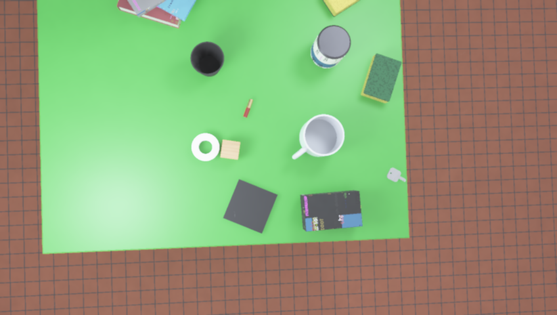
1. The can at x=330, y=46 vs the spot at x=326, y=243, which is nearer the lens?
The can at x=330, y=46.
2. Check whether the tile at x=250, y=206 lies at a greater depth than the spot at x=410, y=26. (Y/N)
N.
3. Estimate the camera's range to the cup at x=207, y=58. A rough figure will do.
1.2m.
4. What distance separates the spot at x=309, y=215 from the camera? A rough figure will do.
1.2m.
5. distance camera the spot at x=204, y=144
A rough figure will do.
1.2m.
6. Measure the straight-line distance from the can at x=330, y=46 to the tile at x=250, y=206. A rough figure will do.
0.4m.
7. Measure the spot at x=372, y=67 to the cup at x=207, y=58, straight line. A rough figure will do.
0.4m.
